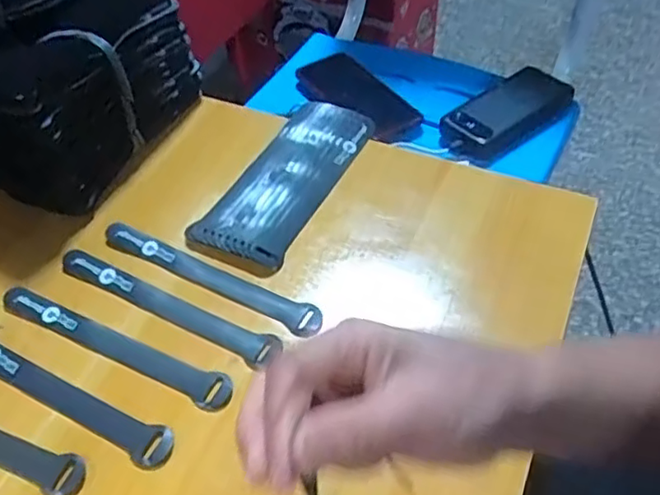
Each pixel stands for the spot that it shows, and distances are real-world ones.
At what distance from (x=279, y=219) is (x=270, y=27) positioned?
1262 mm

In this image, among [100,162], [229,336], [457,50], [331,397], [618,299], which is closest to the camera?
[331,397]

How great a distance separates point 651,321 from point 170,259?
101.1 centimetres

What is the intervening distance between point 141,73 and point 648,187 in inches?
53.40

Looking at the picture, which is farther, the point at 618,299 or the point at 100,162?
the point at 618,299

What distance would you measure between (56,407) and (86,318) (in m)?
0.076

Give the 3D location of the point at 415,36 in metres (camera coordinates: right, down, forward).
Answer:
(0.238, -0.583, 1.729)

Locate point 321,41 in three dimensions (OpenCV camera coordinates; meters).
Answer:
(-0.014, -0.335, 1.017)

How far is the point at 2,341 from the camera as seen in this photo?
1.563ft

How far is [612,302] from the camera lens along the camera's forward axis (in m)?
1.197

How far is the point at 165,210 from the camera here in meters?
0.818

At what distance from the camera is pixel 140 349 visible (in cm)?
46.4

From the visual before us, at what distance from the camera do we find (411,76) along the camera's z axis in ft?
3.014

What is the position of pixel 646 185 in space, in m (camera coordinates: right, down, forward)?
(0.788, -0.155, 1.560)

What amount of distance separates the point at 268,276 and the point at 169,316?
0.083 m

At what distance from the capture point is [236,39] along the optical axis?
5.381 ft

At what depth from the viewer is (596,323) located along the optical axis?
1140 millimetres

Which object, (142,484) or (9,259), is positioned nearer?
(142,484)

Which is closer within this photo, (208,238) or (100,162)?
(208,238)

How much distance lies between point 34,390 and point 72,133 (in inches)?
9.91

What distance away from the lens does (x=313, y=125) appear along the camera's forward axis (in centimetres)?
63.6

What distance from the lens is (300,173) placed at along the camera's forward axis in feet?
1.871

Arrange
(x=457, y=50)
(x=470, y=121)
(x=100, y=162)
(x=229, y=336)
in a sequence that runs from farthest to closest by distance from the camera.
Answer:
1. (x=457, y=50)
2. (x=470, y=121)
3. (x=100, y=162)
4. (x=229, y=336)
